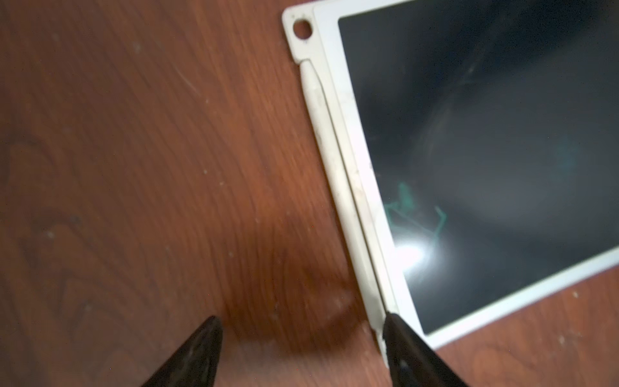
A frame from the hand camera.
Please tell me the depth of the spot at pixel [151, 311] as seen from the camera.
Answer:
Depth: 10.0 cm.
Give the depth of the spot at pixel [103, 33] relative to the camera.
Answer:
9.0 cm from the camera.
distance the spot at pixel [103, 33] and the spot at pixel [359, 19]
Answer:
Straight line: 10.9 cm.
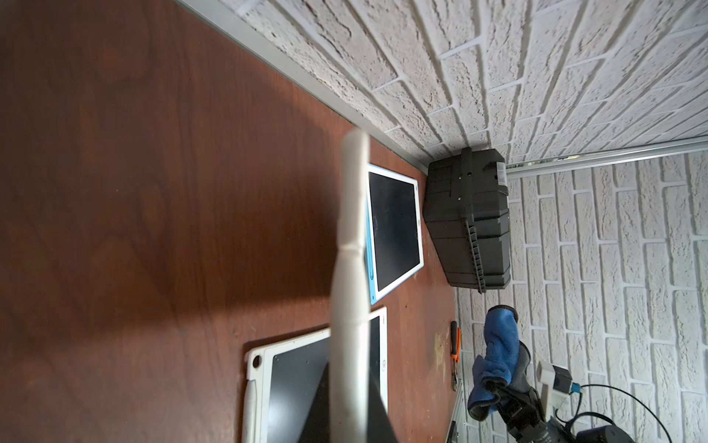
Please tell me the depth of the spot at pixel [221, 283] as seen from the camera.
Answer:
Depth: 16.7 cm.
Give the depth of the spot at pixel [559, 224] relative to the camera.
Answer:
79.4 cm from the camera.
distance the spot at pixel [205, 273] and the spot at pixel [156, 235]
Answer:
Straight line: 3.5 cm.
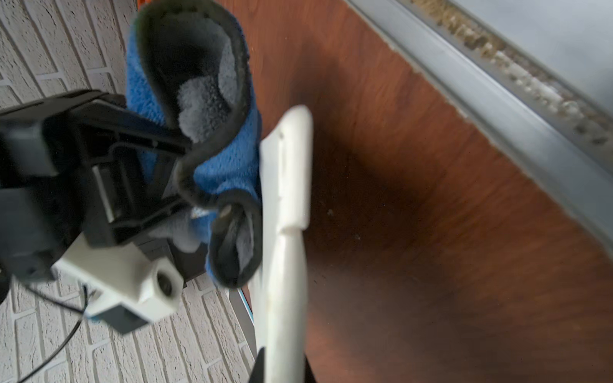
Please tell me the depth of the spot at pixel [399, 102] as seen from the camera.
Answer:
Depth: 11.7 cm.
Give the depth of the spot at pixel [179, 341] relative to the camera.
Answer:
62.7 cm from the camera.
distance the spot at pixel [399, 102] and the spot at pixel [564, 141]
Answer:
Straight line: 5.4 cm.
